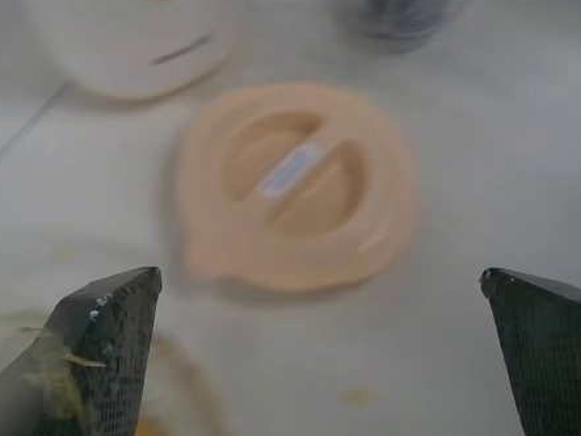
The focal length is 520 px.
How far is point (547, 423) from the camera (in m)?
0.077
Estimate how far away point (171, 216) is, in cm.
29.6
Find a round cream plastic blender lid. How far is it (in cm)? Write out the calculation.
Pixel: (295, 189)
Edge pixels: (177, 186), (415, 186)
Size in the image = 415 - 177 = 238 px
True size: about 13.0 cm
Depth = focal length * true size / size in the image = 520 * 13.0 / 238 = 28.4 cm
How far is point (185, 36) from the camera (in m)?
0.303
